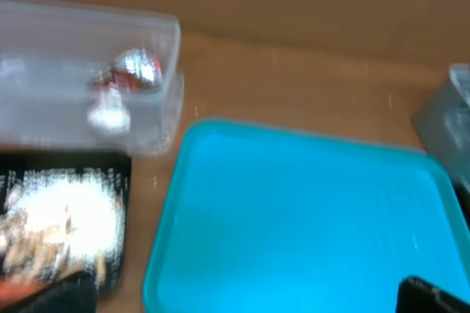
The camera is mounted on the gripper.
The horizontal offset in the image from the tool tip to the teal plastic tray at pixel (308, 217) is 8 centimeters to the right.
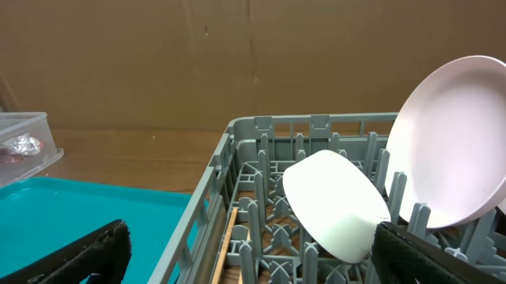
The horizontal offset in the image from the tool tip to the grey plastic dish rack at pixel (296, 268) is 5 centimeters to the right.
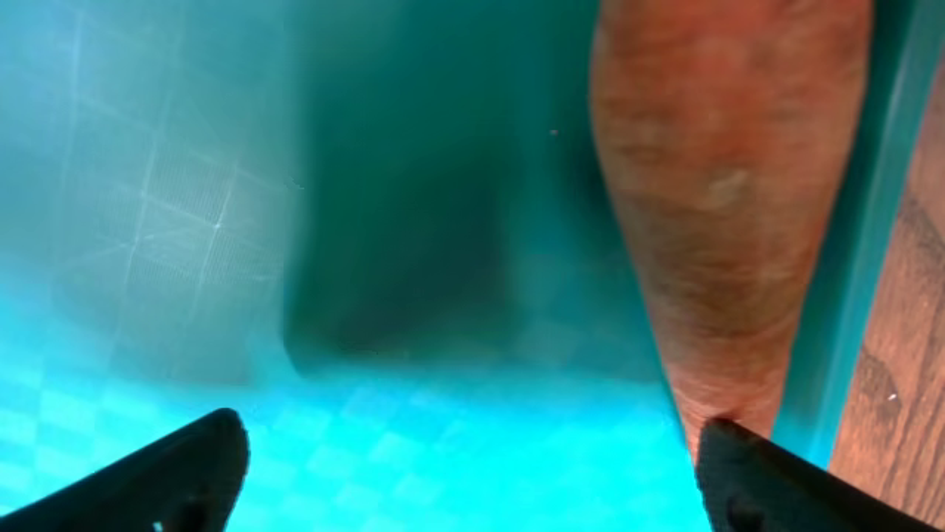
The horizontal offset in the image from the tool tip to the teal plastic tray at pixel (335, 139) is 2 centimeters to the left.
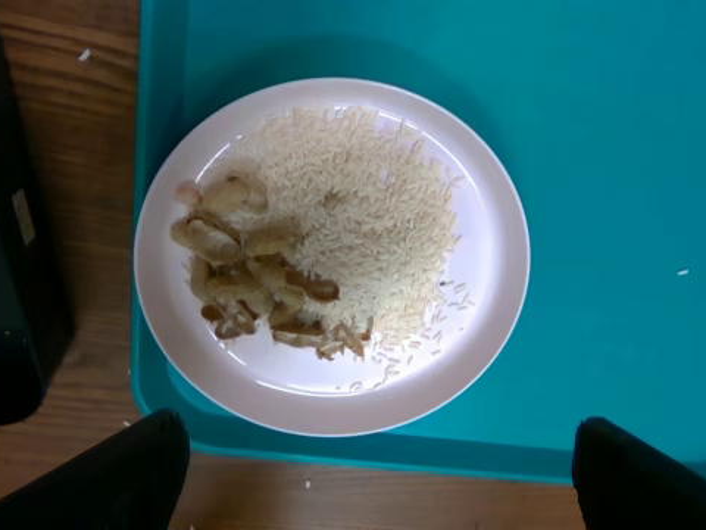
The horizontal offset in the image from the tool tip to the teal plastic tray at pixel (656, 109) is 13 centimeters to the right.
